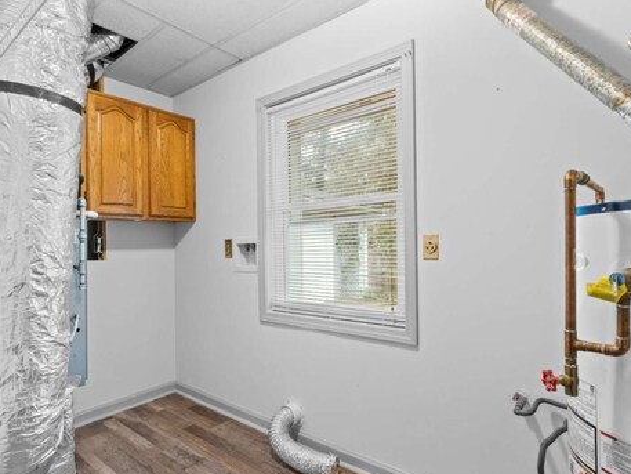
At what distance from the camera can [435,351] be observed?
177 centimetres

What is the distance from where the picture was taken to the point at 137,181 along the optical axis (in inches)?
105

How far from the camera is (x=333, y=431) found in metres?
2.15

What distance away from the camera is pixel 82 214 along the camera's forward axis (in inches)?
85.7

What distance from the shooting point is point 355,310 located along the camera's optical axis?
6.94 ft

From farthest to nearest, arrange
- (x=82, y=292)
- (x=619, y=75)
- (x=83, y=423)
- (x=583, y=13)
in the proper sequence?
(x=83, y=423)
(x=82, y=292)
(x=583, y=13)
(x=619, y=75)

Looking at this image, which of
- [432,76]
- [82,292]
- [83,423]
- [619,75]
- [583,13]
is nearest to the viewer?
[619,75]

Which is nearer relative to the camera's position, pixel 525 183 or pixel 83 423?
pixel 525 183

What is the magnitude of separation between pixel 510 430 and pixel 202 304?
2.31 m

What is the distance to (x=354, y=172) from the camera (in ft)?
7.10

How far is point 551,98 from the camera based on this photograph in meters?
1.49

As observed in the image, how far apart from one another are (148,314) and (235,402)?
3.50ft

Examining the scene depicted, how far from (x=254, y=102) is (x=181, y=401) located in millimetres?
2463

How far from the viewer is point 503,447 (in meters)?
1.57

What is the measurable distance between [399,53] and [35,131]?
1809mm

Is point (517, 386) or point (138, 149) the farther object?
point (138, 149)

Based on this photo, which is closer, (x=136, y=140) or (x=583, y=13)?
(x=583, y=13)

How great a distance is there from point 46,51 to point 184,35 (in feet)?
2.81

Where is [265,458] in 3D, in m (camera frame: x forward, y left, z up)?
(2.17, 0.30, -1.34)

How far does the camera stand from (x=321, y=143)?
2334mm

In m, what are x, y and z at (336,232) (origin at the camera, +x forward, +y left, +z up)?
(2.26, -0.13, 0.02)

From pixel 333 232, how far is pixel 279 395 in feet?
3.85

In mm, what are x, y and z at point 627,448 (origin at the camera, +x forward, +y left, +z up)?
(827, -722, -490)
